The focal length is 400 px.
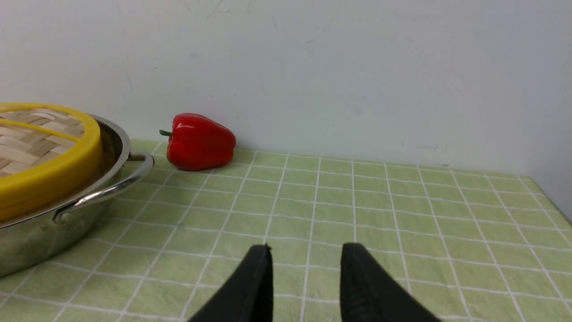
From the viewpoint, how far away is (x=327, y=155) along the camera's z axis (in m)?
0.609

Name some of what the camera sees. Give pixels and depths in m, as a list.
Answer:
- pot (45, 228): 0.341 m

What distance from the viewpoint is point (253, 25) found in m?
0.531

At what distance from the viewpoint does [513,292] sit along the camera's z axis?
37.8cm

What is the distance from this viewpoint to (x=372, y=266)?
0.324ft

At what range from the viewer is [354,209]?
0.488m

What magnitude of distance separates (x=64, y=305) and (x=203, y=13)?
377 mm

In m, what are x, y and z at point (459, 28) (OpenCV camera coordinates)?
(0.205, -0.174, 0.507)

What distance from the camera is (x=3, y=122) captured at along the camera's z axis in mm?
389

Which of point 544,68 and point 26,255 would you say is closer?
point 26,255

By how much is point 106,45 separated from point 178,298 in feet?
1.264

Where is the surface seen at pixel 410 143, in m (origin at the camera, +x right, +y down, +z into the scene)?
(0.167, -0.036, 0.588)

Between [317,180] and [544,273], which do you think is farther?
[317,180]

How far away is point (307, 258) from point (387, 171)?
22.7 centimetres

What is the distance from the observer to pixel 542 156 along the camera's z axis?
1.892 ft

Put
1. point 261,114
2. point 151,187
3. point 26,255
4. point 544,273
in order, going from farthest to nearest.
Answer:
point 261,114, point 151,187, point 544,273, point 26,255

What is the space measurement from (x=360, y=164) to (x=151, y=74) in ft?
1.066

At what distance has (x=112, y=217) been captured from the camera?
446 mm
